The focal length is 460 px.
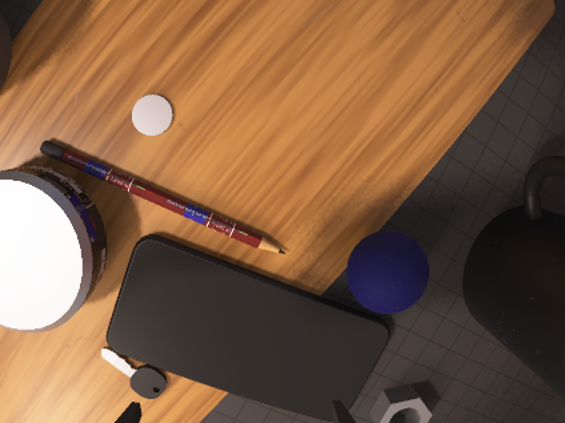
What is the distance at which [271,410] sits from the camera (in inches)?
10.30

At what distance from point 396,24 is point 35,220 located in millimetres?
208

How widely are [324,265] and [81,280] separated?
0.127m

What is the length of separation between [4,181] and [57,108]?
0.169 ft

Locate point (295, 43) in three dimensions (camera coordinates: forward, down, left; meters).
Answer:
(0.223, -0.086, -0.007)

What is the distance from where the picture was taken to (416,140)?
0.783 ft

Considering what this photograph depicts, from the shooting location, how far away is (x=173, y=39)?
21.7 cm

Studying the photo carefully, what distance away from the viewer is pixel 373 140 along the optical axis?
23.6 cm

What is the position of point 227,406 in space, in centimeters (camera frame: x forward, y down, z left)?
(25.8, 11.8, 3.3)

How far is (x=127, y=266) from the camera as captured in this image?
229 mm

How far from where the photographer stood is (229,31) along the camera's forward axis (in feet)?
0.718

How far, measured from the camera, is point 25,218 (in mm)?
191

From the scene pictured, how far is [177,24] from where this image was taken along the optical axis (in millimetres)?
216
